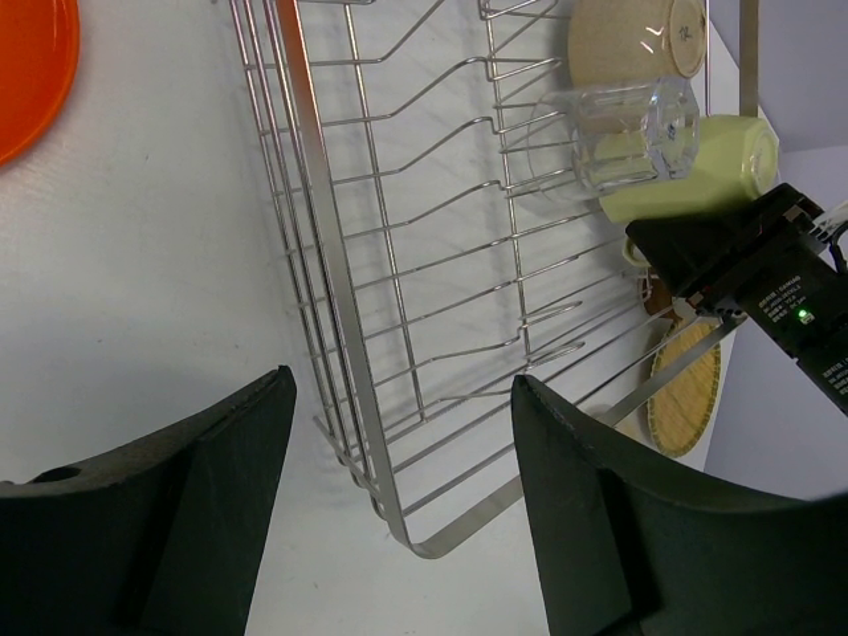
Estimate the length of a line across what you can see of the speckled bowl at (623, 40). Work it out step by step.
Real size: about 10.6 cm
Edges: (569, 43), (705, 43)
Size in pixels = 705 - 569 = 136 px
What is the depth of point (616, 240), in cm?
50.2
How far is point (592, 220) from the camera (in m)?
0.476
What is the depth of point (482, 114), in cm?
37.4
